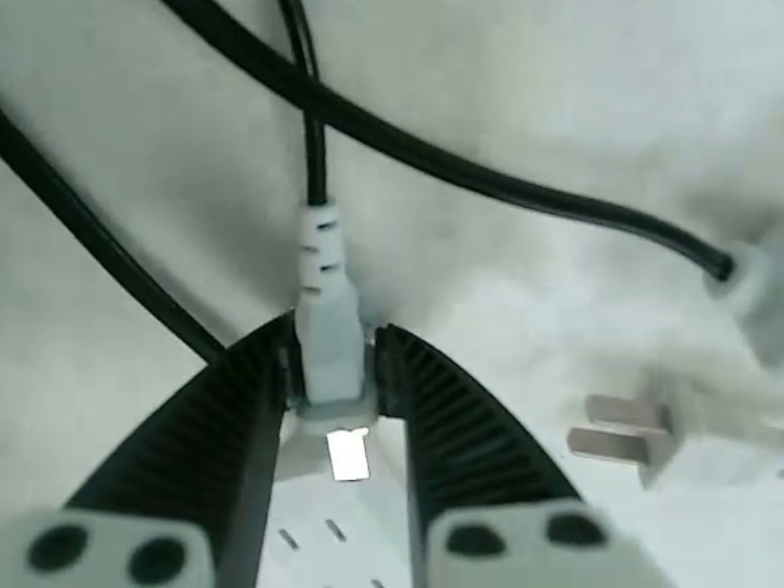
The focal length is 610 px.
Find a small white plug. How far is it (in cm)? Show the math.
Pixel: (690, 435)
Endpoints: (675, 378), (679, 484)
Apparent span = √((679 − 675)² + (484 − 378)²) = 106 px
True span ≈ 2.1 cm
Depth = focal length × true span / apparent span = 610 × 2.1 / 106 = 12.1 cm
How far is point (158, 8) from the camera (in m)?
0.100
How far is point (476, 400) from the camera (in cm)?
10.4
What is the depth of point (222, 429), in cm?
9.9
